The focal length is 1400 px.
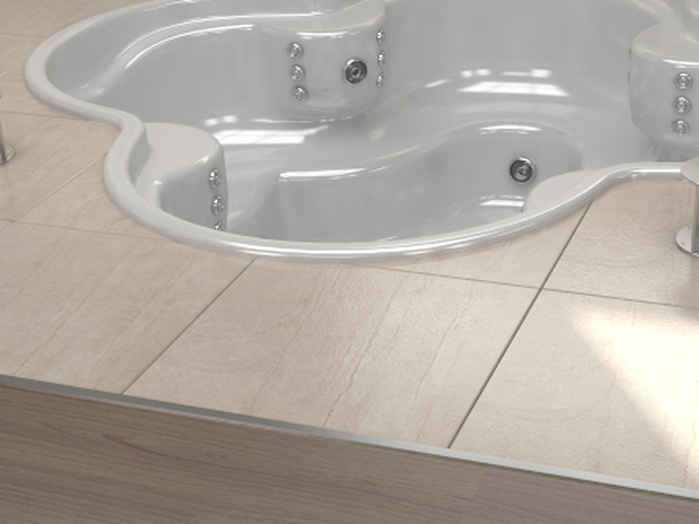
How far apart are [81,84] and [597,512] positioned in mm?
2307

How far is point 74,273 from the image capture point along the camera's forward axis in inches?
94.7

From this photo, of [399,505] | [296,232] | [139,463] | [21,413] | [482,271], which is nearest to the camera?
[399,505]

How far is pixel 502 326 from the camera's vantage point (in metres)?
2.15

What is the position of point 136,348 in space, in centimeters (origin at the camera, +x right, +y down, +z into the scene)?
(-33, 13, 216)

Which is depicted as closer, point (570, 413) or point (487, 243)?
point (570, 413)

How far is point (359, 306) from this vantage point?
2241mm

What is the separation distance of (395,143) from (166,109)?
0.64 metres

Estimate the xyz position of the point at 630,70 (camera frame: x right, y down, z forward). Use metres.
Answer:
(0.71, -0.48, 3.56)

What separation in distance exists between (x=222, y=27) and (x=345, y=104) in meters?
0.39

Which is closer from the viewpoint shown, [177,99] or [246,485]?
[246,485]

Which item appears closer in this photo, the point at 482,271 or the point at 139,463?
the point at 139,463

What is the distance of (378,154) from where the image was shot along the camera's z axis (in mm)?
3875

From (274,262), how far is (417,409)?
0.54m

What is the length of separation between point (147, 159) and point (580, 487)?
1487mm

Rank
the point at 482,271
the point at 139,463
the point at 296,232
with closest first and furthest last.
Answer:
the point at 139,463, the point at 482,271, the point at 296,232

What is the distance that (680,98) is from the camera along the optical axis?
135 inches

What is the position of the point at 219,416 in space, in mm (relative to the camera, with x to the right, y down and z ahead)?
(-182, 217, 1961)

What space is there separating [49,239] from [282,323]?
557mm

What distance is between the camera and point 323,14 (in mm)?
3868

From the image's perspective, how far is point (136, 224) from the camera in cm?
257

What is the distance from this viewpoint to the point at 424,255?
239 cm

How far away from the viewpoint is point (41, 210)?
2.65 meters
